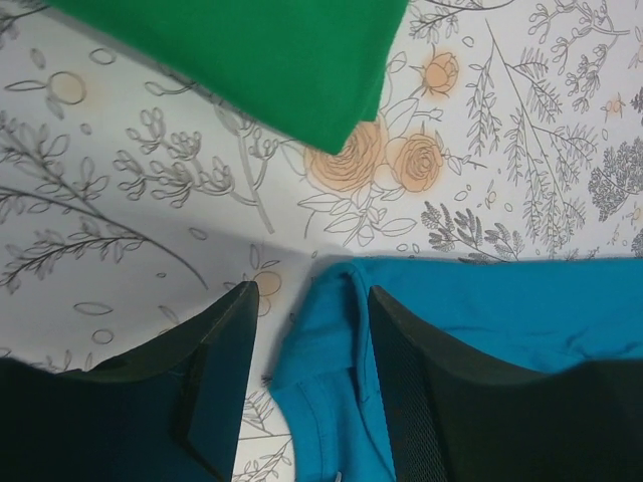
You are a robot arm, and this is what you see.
How much farther from the camera is the point at 639,140 than the point at 449,60? Reply in plain English.
Answer: Compared with the point at 449,60, the point at 639,140 is farther from the lens by 8.9 cm.
Quick one: depth of the point at 504,353? Reply in plain English.
Answer: As far as I can tell, the point at 504,353 is 24.0 cm from the camera.
For the log: distance between the point at 504,353 and the point at 104,239? Reply in plain English.
Answer: A straight line from the point at 504,353 to the point at 104,239 would be 22.8 cm long.
